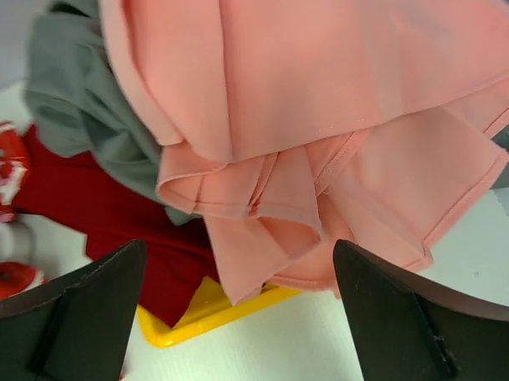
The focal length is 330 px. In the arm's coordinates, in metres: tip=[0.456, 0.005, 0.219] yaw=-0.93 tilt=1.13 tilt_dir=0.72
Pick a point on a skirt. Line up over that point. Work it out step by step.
Skirt: pixel (307, 101)
Spot straight below the gripper: (261, 262)
Offset right in the picture: about 0.037 m
Offset up in the picture: about 0.092 m
Picture right, in the arm's axes = (cos(yaw), sin(yaw)) = (cos(-0.93), sin(-0.93)) = (0.598, -0.802)
Picture up, in the arm's axes = (-sin(yaw), cos(yaw)) = (0.802, 0.598)
Move = offset right * picture right + offset up * picture up = 0.037 * (0.598, -0.802) + 0.092 * (0.802, 0.598) = (0.096, 0.025) m
Target = tip + move = (0.456, 0.005) + (0.096, 0.025) = (0.552, 0.030) m
Length of the move = sqrt(0.096^2 + 0.025^2) = 0.099 m
Lined up to begin with (within 0.02 m)? 0.099 >= 0.02, so no
